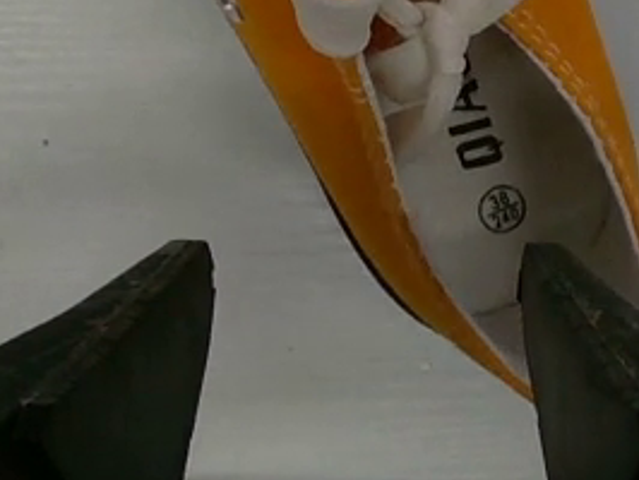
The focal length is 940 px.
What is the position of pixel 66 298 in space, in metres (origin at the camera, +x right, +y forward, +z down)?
(-0.059, 0.228, 0.013)

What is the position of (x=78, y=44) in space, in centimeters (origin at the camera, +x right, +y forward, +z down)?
(-5.3, 20.8, -4.3)

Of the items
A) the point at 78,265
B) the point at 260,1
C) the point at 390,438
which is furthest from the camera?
the point at 390,438

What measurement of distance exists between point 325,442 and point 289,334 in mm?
32

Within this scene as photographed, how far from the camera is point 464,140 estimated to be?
0.200 metres

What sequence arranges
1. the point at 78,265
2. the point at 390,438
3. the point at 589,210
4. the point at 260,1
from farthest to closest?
the point at 390,438 → the point at 78,265 → the point at 589,210 → the point at 260,1

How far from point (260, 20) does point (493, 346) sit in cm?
7.8

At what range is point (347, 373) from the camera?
0.795 feet

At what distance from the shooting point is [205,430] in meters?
0.244

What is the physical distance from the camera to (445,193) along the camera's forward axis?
0.202m

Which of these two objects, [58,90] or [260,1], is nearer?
[260,1]

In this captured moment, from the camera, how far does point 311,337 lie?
0.780 feet

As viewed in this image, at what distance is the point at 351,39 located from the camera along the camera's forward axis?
135mm

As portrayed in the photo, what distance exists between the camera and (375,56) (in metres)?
0.149

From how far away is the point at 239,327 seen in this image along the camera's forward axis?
0.235 metres

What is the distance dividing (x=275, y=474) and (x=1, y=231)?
92mm

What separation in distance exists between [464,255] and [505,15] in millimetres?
66

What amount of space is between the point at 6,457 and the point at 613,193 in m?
0.123

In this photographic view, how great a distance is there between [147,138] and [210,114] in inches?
0.59

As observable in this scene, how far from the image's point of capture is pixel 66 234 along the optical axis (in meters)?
0.223

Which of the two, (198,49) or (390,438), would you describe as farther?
(390,438)

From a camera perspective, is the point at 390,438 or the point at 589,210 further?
the point at 390,438

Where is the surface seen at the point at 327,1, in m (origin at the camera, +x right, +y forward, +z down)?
(0.001, 0.130, -0.034)
